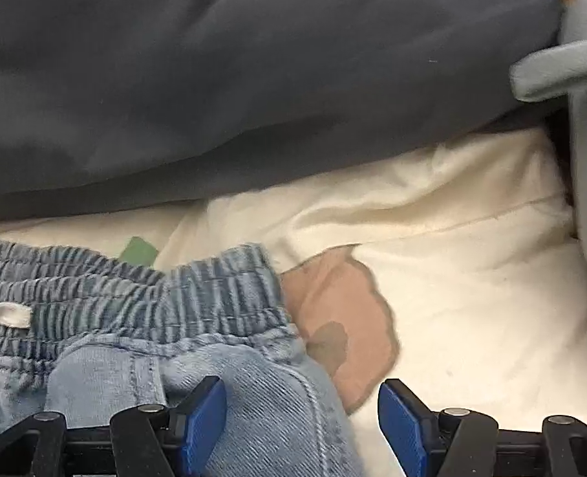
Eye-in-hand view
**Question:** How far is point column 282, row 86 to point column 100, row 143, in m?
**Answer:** Estimated: 0.093 meters.

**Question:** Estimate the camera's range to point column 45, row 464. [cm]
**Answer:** 7.0 centimeters.

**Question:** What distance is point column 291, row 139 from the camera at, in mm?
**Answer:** 223 millimeters, roughly.

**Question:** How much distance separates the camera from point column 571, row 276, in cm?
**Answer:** 20.2 centimeters.

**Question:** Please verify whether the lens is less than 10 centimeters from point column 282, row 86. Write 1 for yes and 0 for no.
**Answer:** 0

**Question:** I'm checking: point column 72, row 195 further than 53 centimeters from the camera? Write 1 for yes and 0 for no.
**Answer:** 0

